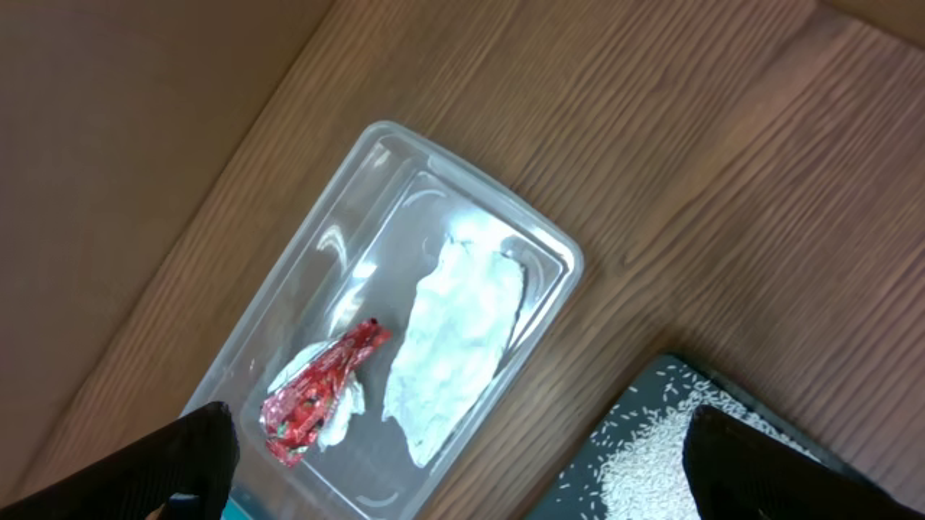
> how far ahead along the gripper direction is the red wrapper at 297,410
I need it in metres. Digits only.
0.236
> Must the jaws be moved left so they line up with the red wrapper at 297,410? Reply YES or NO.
YES
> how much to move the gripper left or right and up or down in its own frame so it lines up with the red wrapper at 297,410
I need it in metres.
0.139 to the left, 0.213 down
